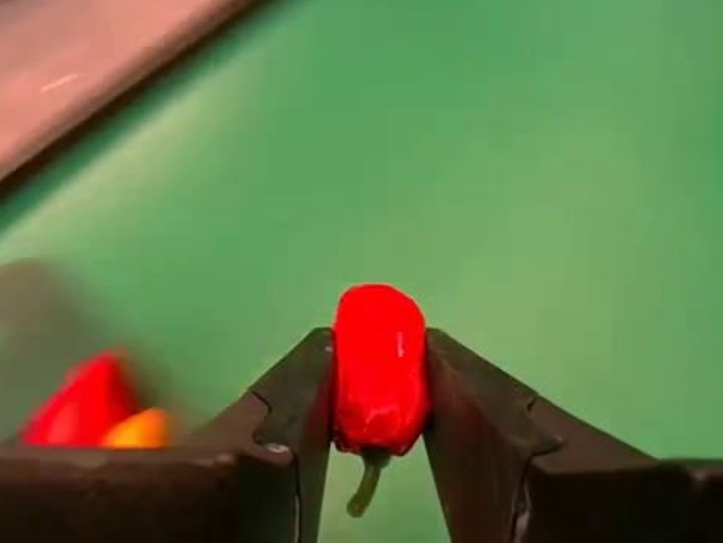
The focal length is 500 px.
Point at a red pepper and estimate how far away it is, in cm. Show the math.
Pixel: (379, 365)
Opposite edges: (381, 284), (381, 469)
Apparent size = 469 − 284 = 185 px
Actual size ≈ 3.6 cm
Depth = focal length × actual size / apparent size = 500 × 3.6 / 185 = 9.7 cm
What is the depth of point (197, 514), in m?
0.035
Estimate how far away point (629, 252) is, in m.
0.250
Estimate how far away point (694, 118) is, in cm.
28.7
